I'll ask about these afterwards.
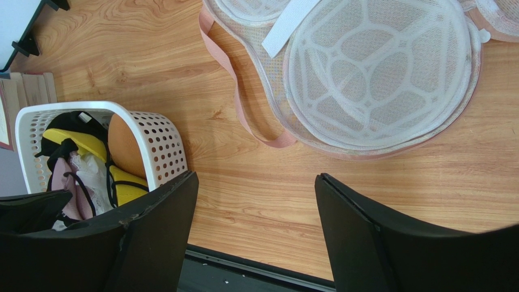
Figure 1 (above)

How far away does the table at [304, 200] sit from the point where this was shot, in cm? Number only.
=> 30.6
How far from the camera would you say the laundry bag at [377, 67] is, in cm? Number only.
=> 23.4
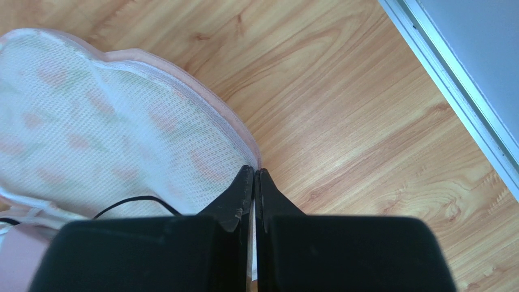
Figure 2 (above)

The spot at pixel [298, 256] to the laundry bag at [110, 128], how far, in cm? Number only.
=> 24.6
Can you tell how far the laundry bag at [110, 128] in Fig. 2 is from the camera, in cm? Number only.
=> 23.4
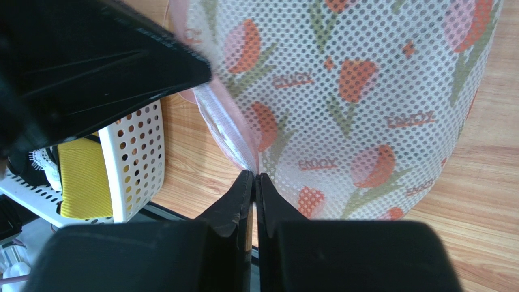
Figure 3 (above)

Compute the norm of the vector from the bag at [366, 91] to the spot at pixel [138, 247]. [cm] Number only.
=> 13.3
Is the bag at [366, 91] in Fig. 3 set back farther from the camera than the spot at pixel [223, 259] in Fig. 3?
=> Yep
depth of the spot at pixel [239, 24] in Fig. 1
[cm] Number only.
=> 28.0
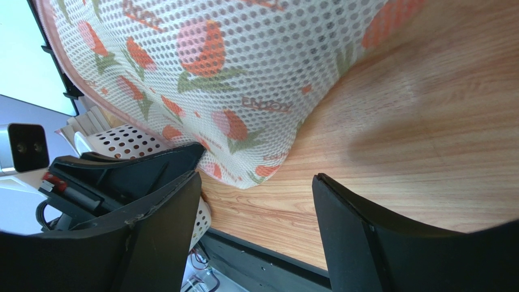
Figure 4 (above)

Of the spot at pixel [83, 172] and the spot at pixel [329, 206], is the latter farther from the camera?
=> Nope
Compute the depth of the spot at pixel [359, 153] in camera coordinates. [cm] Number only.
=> 14.3
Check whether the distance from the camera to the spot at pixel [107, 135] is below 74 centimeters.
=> Yep
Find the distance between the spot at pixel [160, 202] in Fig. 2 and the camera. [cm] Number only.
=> 25.2
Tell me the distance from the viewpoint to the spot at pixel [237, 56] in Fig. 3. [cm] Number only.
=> 14.8
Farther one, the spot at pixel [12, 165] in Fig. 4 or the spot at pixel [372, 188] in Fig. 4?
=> spot at pixel [12, 165] in Fig. 4
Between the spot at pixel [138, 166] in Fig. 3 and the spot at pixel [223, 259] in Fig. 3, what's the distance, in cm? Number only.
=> 22.3
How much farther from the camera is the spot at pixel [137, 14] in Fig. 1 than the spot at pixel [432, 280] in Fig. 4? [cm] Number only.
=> 32.6
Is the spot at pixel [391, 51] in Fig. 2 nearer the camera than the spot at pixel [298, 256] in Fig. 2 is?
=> Nope
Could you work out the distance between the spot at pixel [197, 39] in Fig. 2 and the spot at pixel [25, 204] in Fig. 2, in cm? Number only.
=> 22.9
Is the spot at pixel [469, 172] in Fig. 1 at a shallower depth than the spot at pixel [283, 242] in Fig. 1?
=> Yep
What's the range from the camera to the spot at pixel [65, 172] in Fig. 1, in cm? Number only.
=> 34.1
